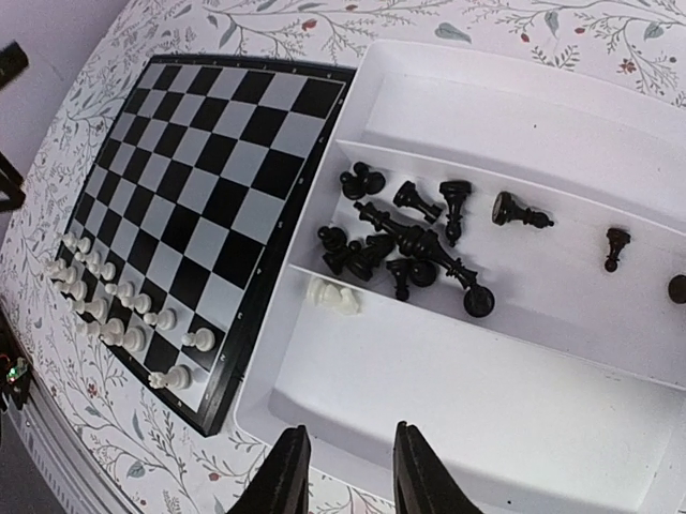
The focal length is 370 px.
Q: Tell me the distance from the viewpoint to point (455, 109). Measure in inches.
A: ~8.9 in
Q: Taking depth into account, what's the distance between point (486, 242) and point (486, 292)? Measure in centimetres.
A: ~3.9 cm
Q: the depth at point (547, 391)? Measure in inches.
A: ~6.9 in
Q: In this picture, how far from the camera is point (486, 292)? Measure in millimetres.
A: ~176 mm
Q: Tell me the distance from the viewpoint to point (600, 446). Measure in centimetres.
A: ~15.7 cm
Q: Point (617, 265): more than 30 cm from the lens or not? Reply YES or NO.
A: NO
